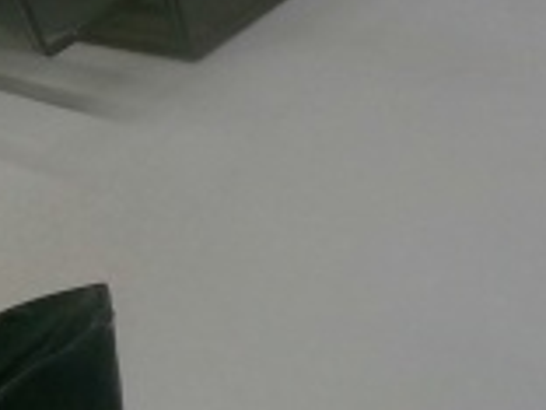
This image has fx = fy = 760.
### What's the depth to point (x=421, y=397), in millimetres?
About 187 mm

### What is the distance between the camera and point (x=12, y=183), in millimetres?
About 302 mm

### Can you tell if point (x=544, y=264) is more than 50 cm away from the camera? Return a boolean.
False

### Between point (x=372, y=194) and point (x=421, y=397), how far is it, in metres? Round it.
About 0.09 m

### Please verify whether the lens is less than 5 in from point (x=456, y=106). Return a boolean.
False

